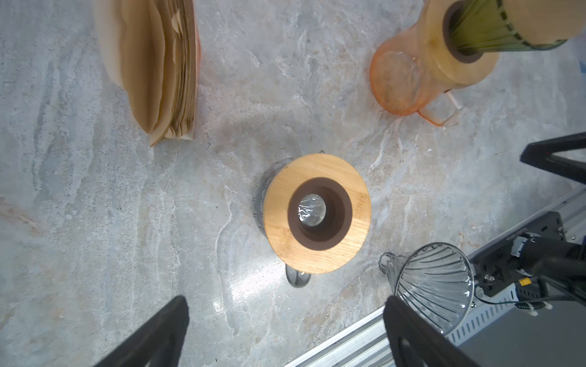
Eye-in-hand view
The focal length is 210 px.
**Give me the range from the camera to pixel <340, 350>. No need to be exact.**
about 311 millimetres

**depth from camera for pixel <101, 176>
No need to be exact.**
about 242 millimetres

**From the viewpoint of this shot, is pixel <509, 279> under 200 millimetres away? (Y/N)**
N

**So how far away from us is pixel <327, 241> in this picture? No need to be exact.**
about 184 millimetres

